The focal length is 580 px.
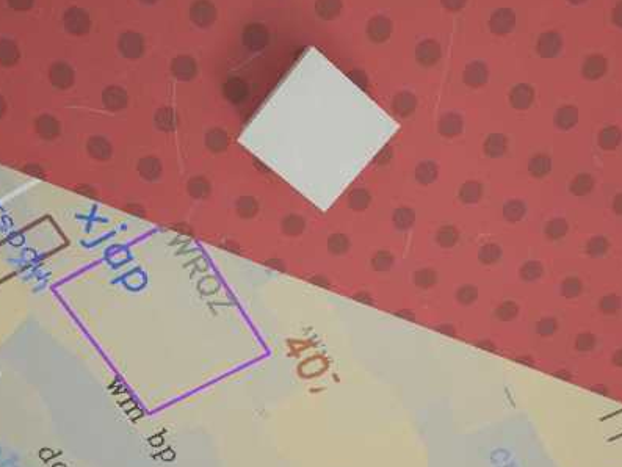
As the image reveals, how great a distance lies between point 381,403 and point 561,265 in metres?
0.097

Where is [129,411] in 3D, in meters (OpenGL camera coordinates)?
(-0.081, -0.079, -0.254)

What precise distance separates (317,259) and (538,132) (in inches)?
3.86

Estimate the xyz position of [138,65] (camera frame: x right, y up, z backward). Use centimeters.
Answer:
(-6.2, 6.0, -21.1)

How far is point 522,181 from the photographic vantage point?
0.231 meters

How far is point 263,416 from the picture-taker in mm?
258

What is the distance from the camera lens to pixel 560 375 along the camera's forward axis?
0.848 ft

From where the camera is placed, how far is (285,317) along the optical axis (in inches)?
9.60

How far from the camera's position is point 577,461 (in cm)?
27.4

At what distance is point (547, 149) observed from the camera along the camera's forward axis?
8.95 inches

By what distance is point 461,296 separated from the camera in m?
0.245

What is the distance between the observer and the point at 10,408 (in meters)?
0.251

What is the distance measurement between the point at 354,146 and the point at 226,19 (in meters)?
0.068

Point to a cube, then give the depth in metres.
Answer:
(317, 129), 0.184 metres
